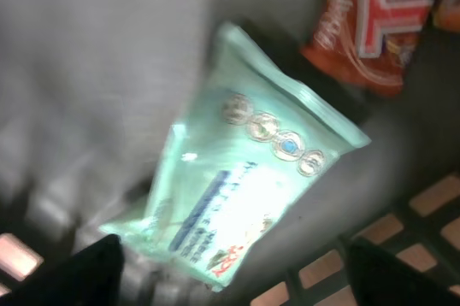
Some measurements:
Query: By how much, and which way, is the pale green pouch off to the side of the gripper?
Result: 4 millimetres right
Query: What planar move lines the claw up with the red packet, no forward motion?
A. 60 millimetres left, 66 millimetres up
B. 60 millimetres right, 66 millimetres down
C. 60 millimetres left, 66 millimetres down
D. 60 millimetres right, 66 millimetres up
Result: D
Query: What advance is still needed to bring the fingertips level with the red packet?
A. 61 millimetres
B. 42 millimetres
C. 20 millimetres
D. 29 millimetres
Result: A
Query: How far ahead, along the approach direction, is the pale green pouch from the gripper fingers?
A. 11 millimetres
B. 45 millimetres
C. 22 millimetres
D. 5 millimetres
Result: B
